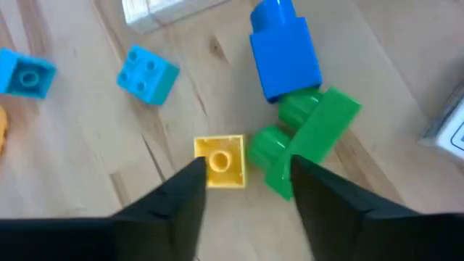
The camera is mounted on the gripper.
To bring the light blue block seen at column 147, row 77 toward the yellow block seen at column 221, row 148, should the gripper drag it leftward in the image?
no

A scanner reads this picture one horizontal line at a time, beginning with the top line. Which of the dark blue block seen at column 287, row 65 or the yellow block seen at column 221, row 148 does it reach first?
the dark blue block

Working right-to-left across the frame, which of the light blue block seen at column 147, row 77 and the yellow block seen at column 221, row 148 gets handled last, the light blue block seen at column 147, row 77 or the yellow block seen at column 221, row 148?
the light blue block

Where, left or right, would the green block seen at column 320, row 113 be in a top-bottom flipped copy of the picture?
right

